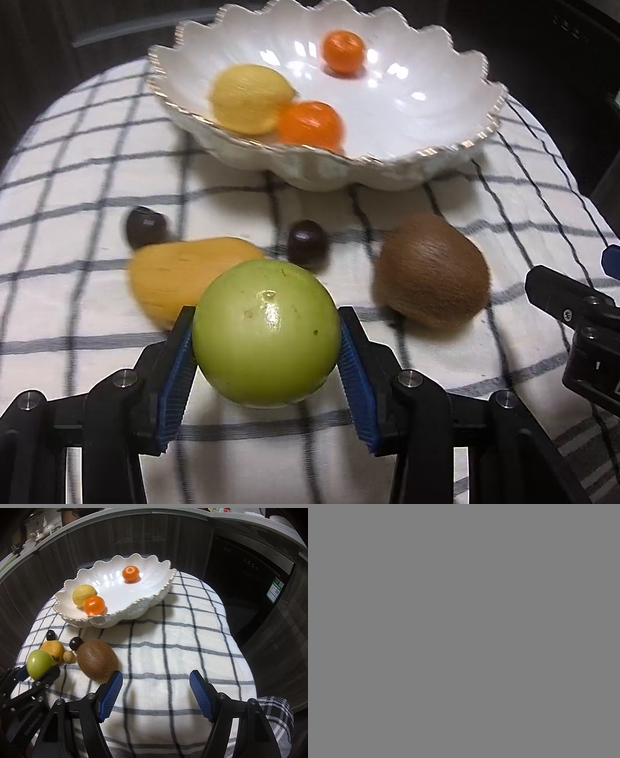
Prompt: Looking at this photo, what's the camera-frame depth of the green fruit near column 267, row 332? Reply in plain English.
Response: The green fruit near column 267, row 332 has a depth from the camera of 0.086 m.

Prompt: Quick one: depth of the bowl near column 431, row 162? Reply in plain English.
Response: The distance between the lens and the bowl near column 431, row 162 is 0.169 m.

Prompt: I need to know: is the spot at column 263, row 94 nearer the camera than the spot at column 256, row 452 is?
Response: no

